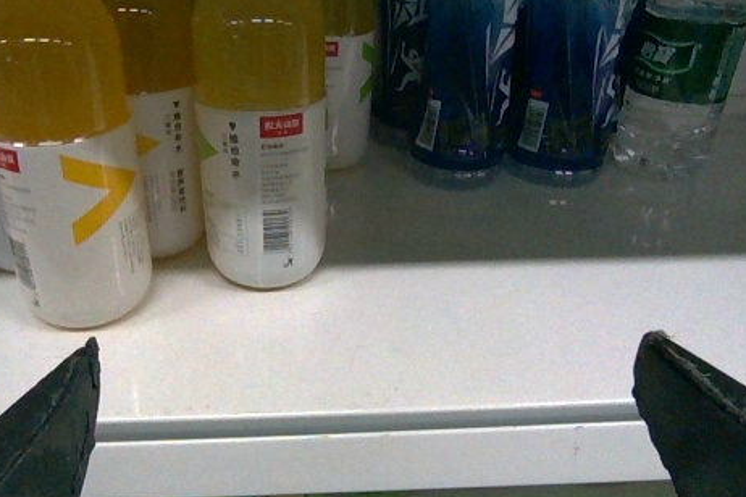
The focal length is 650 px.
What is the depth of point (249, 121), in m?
0.296
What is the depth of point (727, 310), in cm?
33.9
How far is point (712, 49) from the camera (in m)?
0.411
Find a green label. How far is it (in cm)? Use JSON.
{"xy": [685, 58], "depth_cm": 41.8}
